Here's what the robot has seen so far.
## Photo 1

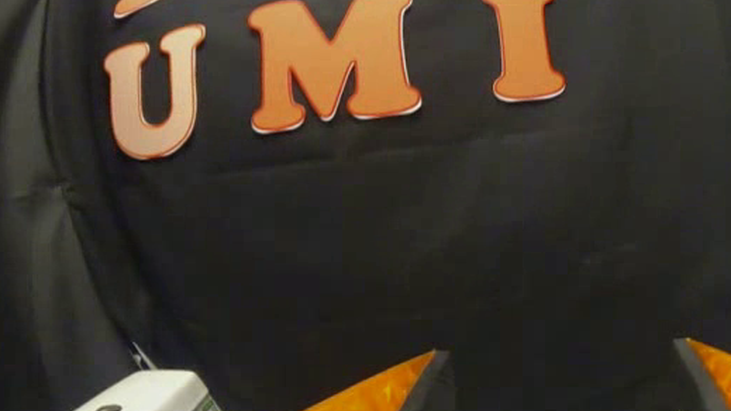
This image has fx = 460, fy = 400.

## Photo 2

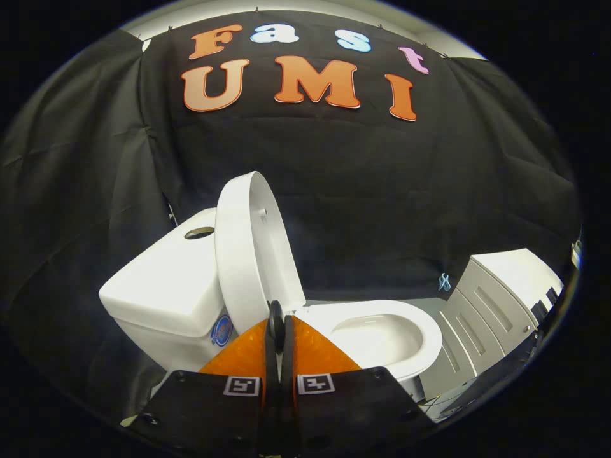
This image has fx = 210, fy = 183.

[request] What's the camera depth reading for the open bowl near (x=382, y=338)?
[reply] 58 centimeters
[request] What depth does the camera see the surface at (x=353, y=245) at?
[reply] 113 centimeters
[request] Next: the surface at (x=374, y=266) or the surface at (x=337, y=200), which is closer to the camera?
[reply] the surface at (x=337, y=200)
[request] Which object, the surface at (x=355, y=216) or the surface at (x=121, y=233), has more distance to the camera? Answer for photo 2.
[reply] the surface at (x=355, y=216)
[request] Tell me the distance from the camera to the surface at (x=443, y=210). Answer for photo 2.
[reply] 107 centimeters
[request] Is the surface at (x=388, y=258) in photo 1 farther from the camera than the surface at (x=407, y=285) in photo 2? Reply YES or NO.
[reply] NO
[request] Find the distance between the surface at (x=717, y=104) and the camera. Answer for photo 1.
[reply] 93 centimeters
